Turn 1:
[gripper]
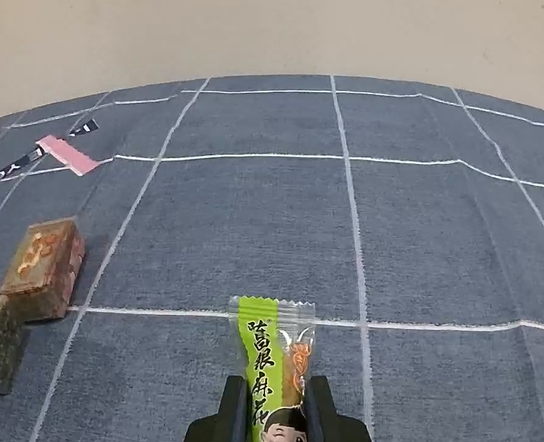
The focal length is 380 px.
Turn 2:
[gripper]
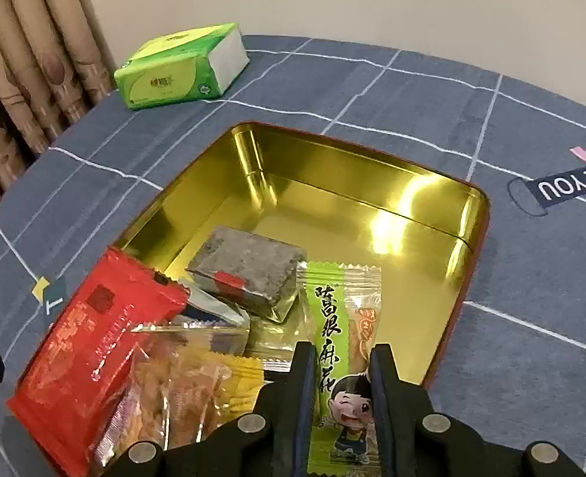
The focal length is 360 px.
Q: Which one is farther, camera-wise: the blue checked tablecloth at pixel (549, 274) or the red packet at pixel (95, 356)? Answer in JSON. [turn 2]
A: {"estimate": "blue checked tablecloth"}
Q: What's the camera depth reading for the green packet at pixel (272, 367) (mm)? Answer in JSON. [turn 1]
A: {"estimate_mm": 113}
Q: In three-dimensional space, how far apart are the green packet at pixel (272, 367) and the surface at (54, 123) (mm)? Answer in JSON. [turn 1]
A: {"estimate_mm": 360}
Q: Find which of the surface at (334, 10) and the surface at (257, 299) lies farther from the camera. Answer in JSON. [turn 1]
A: {"estimate": "surface at (334, 10)"}
